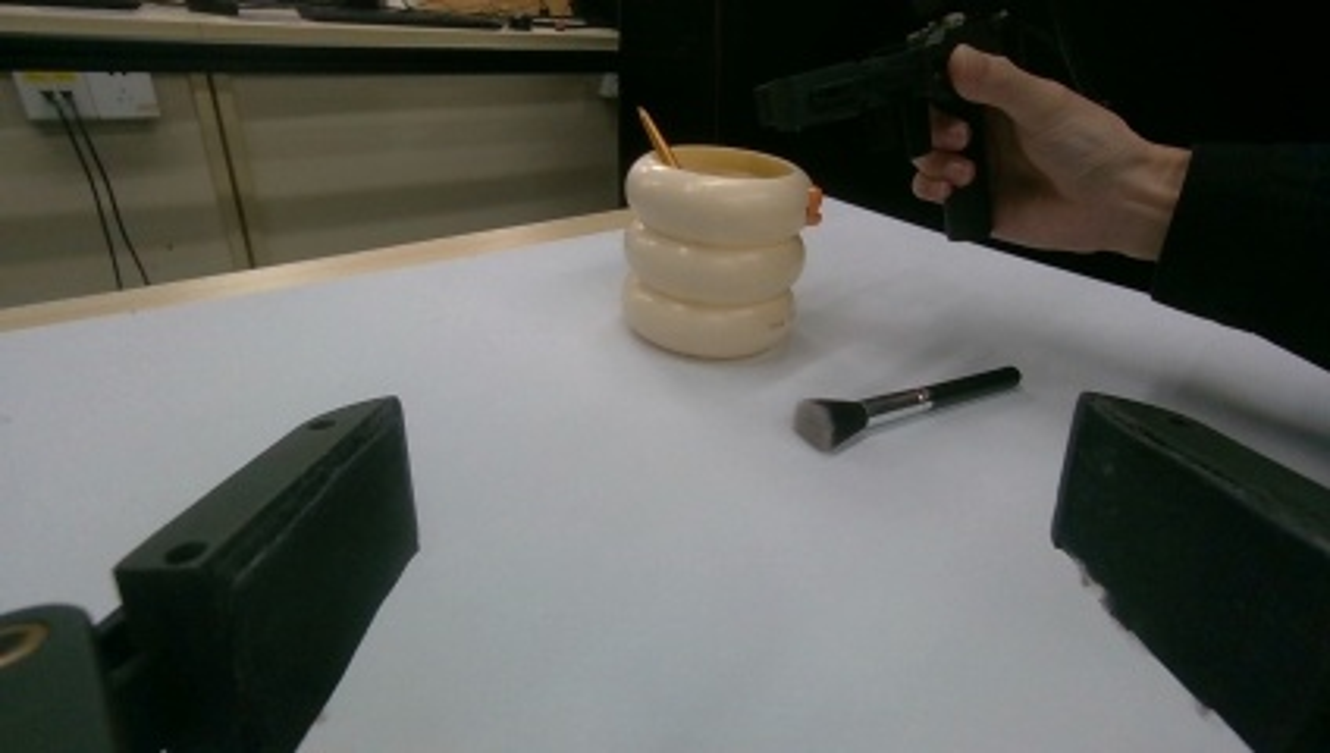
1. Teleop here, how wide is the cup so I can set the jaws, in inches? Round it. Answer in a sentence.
The width of the cup is 4 in.
